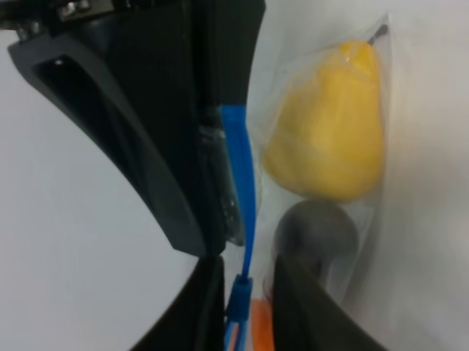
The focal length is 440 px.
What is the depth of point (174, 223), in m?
0.133
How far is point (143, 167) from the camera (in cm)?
12.8
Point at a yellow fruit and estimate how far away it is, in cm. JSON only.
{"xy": [325, 150], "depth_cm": 21.6}
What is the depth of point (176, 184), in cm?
11.9
